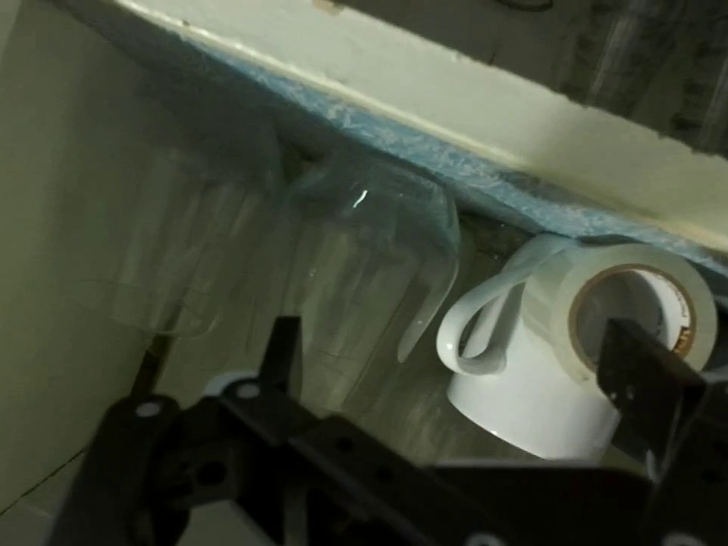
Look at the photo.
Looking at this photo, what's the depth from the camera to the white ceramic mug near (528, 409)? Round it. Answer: Approximately 25 cm.
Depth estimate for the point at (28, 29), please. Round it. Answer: Approximately 17 cm.
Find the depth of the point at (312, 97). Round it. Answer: Approximately 18 cm.
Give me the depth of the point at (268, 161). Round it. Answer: Approximately 26 cm.
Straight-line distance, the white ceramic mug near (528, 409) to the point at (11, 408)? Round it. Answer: Approximately 25 cm.
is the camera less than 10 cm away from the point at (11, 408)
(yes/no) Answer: No.
